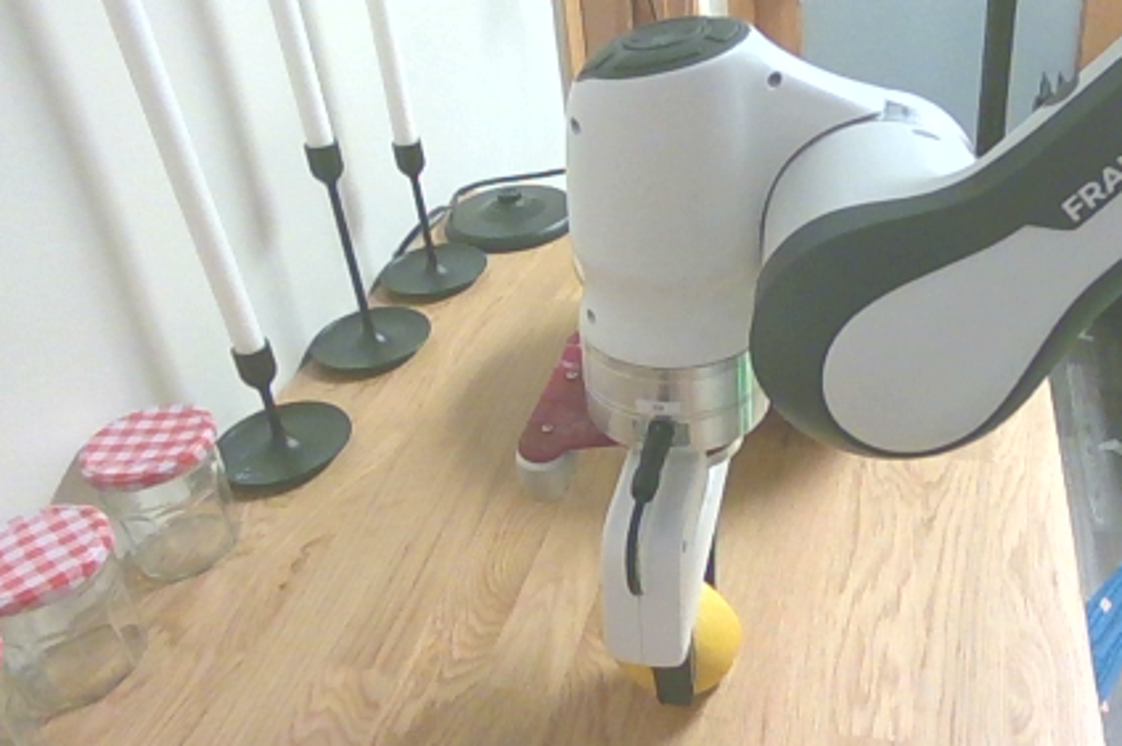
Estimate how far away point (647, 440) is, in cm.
45.0
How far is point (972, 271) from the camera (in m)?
0.326
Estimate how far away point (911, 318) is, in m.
0.328
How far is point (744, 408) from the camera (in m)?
0.466
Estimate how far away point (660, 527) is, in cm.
42.9
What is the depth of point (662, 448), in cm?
44.5
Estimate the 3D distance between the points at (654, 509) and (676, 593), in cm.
3.6
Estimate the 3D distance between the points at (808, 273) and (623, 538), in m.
0.154
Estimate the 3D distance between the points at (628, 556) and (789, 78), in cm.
20.0
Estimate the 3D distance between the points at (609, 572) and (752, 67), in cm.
21.3
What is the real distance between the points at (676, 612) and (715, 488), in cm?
9.3
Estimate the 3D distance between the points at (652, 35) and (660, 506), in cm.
19.4
